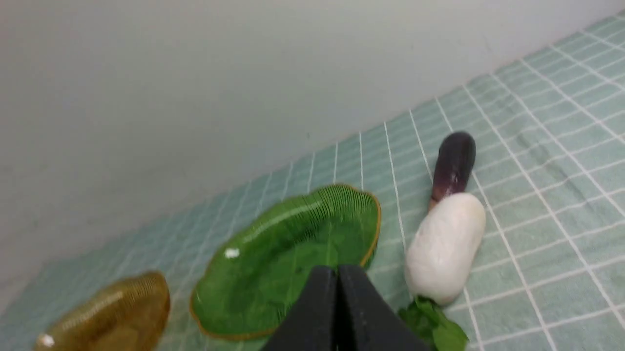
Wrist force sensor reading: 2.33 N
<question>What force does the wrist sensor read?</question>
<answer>2.33 N</answer>
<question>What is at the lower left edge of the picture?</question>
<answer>It is a brown, rounded object that looks like a wooden bowl or dish, partly cut off by the edge.</answer>
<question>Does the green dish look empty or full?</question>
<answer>The green dish looks empty.</answer>
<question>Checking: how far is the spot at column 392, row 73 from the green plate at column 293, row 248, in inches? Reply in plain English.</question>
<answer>Looks like 13.9 in.</answer>
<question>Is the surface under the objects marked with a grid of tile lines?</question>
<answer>Yes, the surface has a grid of lines like tiles.</answer>
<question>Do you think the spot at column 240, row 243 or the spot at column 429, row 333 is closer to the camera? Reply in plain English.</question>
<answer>The spot at column 429, row 333, it seems.</answer>
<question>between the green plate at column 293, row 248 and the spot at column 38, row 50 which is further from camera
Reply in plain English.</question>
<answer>the spot at column 38, row 50</answer>
